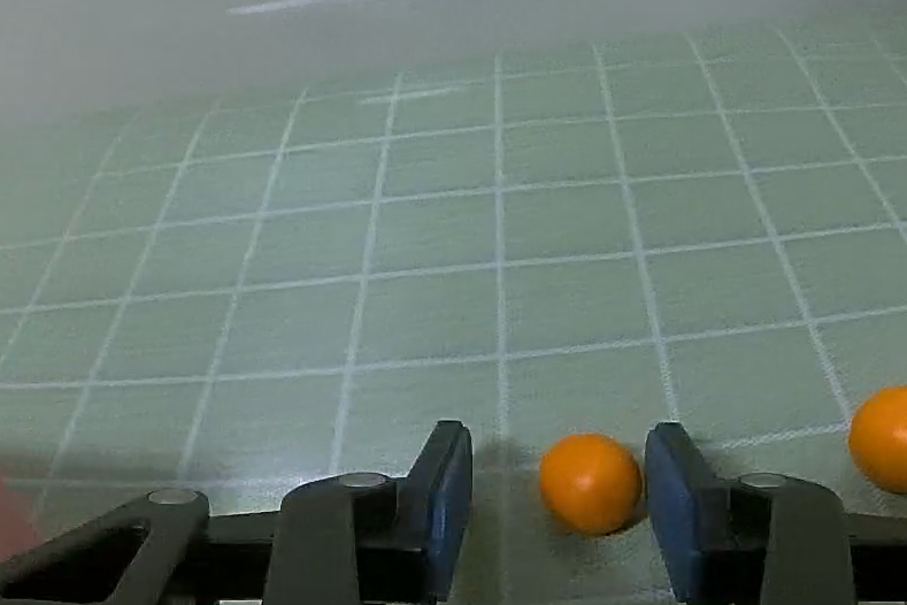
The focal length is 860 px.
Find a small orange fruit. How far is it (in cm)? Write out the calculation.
Pixel: (586, 473)
Edge pixels: (589, 433), (589, 534)
Apparent size = 534 - 433 = 101 px
True size ~ 1.9 cm
Distance = focal length * true size / apparent size = 860 * 1.9 / 101 = 16.2 cm
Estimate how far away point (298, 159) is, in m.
0.278
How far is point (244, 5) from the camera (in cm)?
35.3
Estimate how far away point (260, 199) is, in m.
0.261
